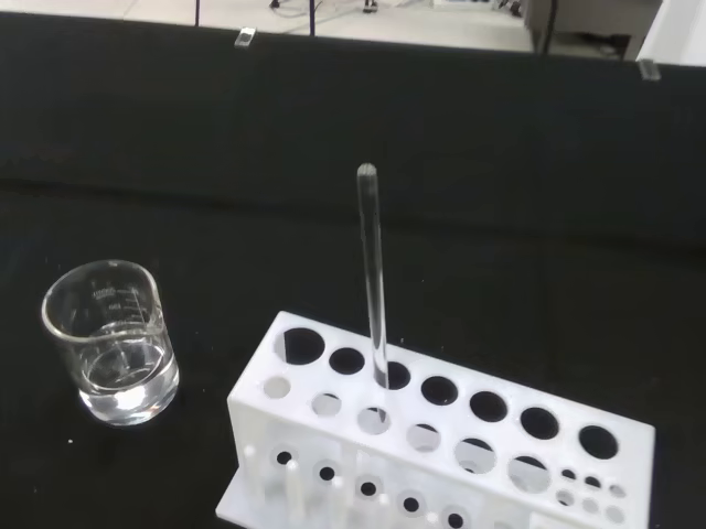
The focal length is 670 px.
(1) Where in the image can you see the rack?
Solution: x=441, y=441
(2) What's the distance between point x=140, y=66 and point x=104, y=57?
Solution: around 4.9 centimeters
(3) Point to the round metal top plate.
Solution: No round metal top plate in view, so I can't say.
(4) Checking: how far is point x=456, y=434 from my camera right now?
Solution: around 36.5 centimeters
